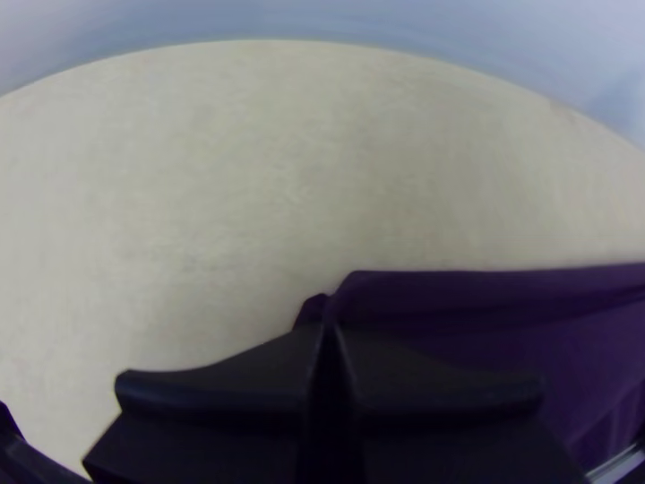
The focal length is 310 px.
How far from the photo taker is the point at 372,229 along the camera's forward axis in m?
0.13

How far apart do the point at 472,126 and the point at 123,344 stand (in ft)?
0.68

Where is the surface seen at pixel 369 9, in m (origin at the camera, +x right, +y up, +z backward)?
(0.046, 0.234, -0.244)

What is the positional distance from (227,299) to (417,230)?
8.5 cm

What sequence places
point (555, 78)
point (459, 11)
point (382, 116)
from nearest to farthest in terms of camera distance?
point (382, 116), point (459, 11), point (555, 78)

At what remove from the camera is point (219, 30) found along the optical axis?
252 millimetres

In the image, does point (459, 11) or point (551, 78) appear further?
point (551, 78)

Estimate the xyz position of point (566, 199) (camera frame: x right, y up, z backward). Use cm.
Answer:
(15.8, 2.9, -15.3)

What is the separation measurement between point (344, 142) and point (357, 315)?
0.08 m

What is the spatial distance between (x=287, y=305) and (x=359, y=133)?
88 millimetres

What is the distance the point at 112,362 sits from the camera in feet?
0.33

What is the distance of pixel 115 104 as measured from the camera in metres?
0.13

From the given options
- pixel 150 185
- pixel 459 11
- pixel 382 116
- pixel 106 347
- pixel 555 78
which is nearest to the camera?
pixel 106 347

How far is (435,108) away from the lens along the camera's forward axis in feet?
0.51

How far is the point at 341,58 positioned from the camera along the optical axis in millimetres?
159

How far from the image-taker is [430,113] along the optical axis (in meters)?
0.15

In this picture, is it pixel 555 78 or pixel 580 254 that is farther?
pixel 555 78

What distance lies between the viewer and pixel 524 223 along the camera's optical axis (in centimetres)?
14.2

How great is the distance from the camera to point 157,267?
113 millimetres

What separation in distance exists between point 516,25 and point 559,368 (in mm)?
349

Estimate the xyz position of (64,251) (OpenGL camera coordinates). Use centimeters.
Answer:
(-12.2, -0.4, -10.8)

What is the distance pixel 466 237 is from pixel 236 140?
0.12 metres

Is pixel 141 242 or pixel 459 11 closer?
pixel 141 242
